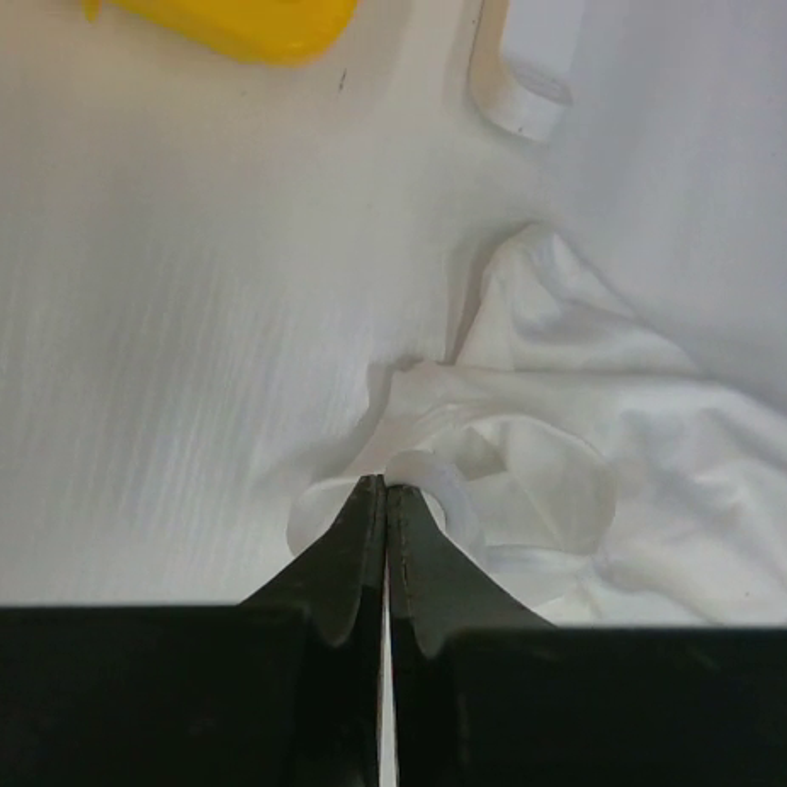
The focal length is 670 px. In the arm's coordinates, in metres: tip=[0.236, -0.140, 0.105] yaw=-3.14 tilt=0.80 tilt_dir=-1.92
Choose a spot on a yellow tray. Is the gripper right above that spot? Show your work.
Yellow tray: at (284, 33)
Going straight down, the gripper lands at: (301, 429)
Error right in the picture ≈ -0.015 m
Error up in the picture ≈ 0.107 m
Picture right, in the arm's axes = (cos(yaw), sin(yaw)) = (cos(-3.14), sin(-3.14)) = (-1.000, -0.002)
Picture up, in the arm's axes = (-sin(yaw), cos(yaw)) = (0.002, -1.000)
Move = error right · picture right + error up · picture up = -0.015 · (-1.000, -0.002) + 0.107 · (0.002, -1.000) = (0.015, -0.107) m
Goal = tip + move = (0.236, -0.140) + (0.015, -0.107) = (0.251, -0.247) m
Length of the move = √(0.015² + (-0.107)²) = 0.108 m
Lined up (within 0.02 m)? 0.108 ≥ 0.02, so no
